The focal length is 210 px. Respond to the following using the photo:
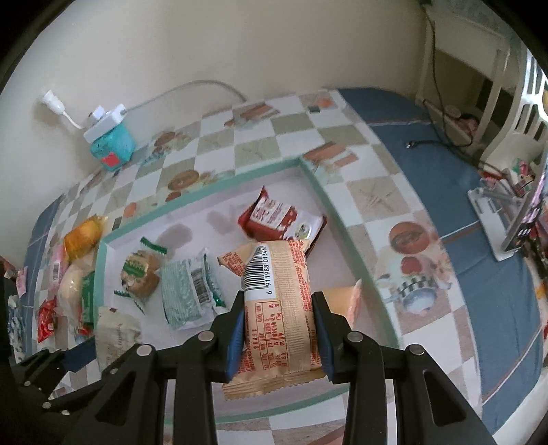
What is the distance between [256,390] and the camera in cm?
8.3

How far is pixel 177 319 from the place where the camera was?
0.160m

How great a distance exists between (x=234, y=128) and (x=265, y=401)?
0.388 metres

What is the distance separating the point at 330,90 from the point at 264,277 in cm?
42.0

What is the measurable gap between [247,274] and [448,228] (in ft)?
0.785

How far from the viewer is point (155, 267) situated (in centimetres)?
20.0

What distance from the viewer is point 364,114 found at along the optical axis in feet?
1.017

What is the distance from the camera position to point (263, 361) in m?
0.085

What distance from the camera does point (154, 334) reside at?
0.586 ft

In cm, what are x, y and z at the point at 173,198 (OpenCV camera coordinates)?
(-14.7, -6.1, 26.6)

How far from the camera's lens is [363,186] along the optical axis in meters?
0.233

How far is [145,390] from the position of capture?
0.044 m

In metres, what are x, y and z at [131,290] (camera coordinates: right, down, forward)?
(-0.157, 0.052, 0.181)

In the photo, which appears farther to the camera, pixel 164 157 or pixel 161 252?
pixel 164 157

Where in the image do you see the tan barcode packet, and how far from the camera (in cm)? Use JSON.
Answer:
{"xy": [277, 308], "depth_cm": 9.6}

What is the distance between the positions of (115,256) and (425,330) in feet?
1.239

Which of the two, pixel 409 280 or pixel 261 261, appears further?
pixel 409 280

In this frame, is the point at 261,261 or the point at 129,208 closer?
the point at 261,261
